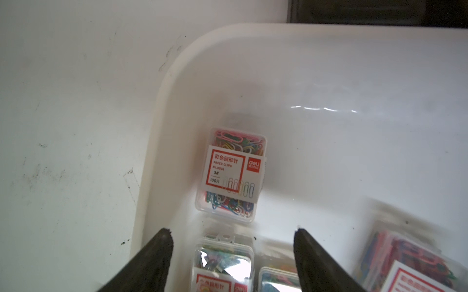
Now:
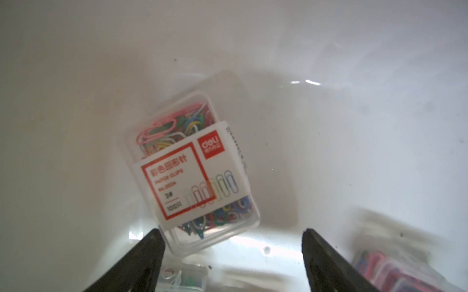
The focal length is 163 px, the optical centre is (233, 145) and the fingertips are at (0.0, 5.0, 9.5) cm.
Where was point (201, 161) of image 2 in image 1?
[243, 169]
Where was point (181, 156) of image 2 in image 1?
[235, 159]
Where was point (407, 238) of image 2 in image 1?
[412, 225]
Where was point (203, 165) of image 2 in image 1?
[243, 171]
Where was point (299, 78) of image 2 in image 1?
[322, 106]
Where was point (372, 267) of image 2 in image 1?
[383, 244]
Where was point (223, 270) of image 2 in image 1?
[265, 241]
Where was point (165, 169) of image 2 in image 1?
[223, 159]
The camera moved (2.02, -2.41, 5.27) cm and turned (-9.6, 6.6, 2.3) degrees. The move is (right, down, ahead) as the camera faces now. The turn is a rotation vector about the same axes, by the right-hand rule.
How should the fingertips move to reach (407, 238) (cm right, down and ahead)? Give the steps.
Same point in image 1: (412, 225)
Lens distortion: small
Corrected for the turn = (412, 225) rotated by (9.6, -6.6, -2.3) degrees = (369, 182)
Parallax in y = 182 - 238 = -56 px
Pixels from centre = 182 - 145 = 37 px
Depth = (focal length * move down - pixels from centre * move ahead) / parallax = (163 * (-2.41) - 37 * 5.27) / (-56) = (-392.83 - 194.99) / (-56) = -587.82 / (-56) = 10.5 cm
Right of the camera ≈ 11.2 cm
Down from the camera ≈ 5.6 cm
Offset = (right, down, depth) - fingertips = (11.2, 5.6, 10.5) - (0.0, 5.0, 9.5) = (11.2, 0.6, 1.0) cm
Would closing now pinch that exact spot? no
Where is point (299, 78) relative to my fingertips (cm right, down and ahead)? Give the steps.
Same point in image 1: (322, 106)
Lens distortion: small
Corrected for the turn = (322, 106) rotated by (9.6, -6.6, -2.3) degrees = (301, 75)
Parallax in y = 75 - 78 = -3 px, too small to triangulate
Depth ≈ 8.7 cm
Right of the camera ≈ 3.5 cm
Down from the camera ≈ -3.3 cm
Offset = (right, down, depth) - fingertips = (3.5, -3.3, 8.7) - (0.0, 5.0, 9.5) = (3.5, -8.3, -0.8) cm
Would closing now pinch that exact spot? no
